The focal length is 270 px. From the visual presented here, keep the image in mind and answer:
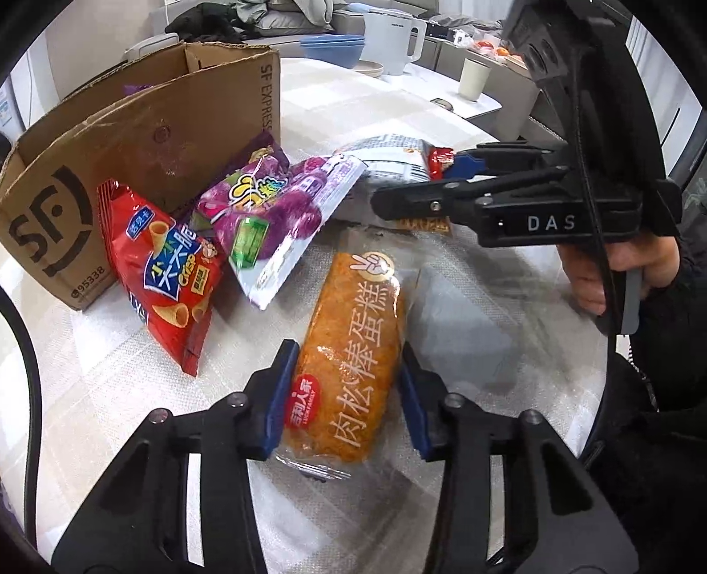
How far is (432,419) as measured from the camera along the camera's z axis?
0.246 feet

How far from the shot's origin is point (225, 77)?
13.3 cm

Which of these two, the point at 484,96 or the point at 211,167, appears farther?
the point at 484,96

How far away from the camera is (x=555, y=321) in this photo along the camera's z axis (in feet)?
0.617

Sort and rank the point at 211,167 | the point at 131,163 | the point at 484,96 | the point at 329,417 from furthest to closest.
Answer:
1. the point at 484,96
2. the point at 211,167
3. the point at 131,163
4. the point at 329,417

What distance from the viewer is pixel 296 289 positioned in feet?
0.592

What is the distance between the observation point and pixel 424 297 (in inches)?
7.30

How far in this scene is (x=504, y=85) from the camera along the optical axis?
38.61 inches

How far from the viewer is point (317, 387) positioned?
102mm

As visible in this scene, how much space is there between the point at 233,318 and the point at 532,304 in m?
0.229

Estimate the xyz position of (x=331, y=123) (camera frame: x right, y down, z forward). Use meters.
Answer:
(-0.027, -0.211, 0.307)

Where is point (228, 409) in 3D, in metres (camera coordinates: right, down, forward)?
(-0.039, 0.039, 0.073)

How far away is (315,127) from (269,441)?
1.089 feet

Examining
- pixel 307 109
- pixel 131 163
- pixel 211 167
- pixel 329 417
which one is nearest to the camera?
pixel 329 417

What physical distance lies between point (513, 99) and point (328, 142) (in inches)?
56.25

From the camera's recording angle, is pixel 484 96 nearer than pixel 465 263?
No

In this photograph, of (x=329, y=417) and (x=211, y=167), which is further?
(x=211, y=167)

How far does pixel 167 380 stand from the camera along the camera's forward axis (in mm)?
137

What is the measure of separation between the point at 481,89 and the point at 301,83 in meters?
0.788

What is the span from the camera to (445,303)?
0.185 m

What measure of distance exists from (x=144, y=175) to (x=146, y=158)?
13 millimetres

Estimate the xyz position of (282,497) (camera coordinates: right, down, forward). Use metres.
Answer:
(-0.039, 0.118, 0.115)

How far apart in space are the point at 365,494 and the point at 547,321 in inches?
7.47
